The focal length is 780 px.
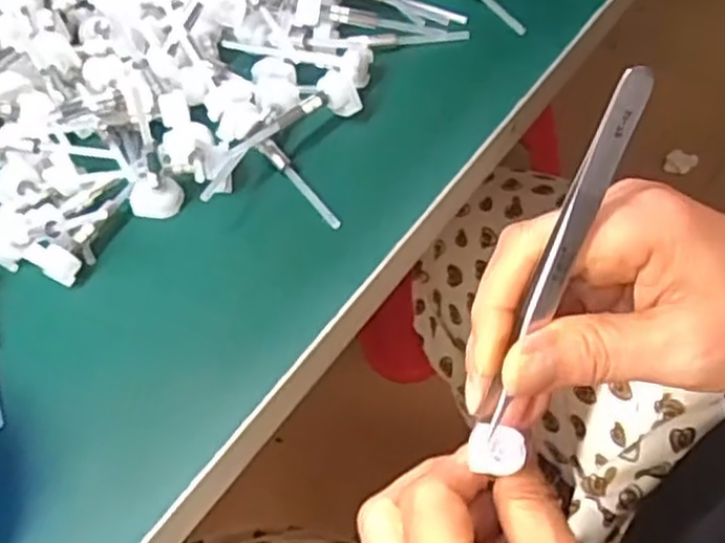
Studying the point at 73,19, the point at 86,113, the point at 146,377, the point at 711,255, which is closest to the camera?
the point at 711,255

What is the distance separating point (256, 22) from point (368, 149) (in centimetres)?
8.3

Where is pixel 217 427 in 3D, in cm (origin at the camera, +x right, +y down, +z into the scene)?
(-4.9, 5.2, 27.6)

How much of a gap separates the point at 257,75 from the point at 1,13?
113 millimetres

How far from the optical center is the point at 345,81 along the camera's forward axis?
1.052ft

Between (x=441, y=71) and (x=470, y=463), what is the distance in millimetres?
167

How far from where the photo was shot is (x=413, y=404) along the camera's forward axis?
0.87 metres

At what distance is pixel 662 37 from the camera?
117.8 cm

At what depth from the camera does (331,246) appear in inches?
11.76

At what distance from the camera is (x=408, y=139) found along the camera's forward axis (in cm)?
31.8

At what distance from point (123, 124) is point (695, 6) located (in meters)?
1.11

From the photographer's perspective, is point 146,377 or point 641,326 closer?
point 641,326

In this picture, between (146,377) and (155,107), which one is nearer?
(146,377)

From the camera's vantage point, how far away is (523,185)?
599 millimetres

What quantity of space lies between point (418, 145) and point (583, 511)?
231 millimetres

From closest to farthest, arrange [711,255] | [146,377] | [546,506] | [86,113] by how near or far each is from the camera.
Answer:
1. [711,255]
2. [546,506]
3. [146,377]
4. [86,113]

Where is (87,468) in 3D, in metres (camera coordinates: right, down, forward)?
(-0.092, 0.066, 0.280)

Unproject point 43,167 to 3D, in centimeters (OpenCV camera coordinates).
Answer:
(-12.8, -4.3, 32.7)

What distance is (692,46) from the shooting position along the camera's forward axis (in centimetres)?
120.1

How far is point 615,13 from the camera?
1.112 ft

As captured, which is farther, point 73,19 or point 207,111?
point 73,19

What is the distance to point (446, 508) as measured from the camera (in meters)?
0.25

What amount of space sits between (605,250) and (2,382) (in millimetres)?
215
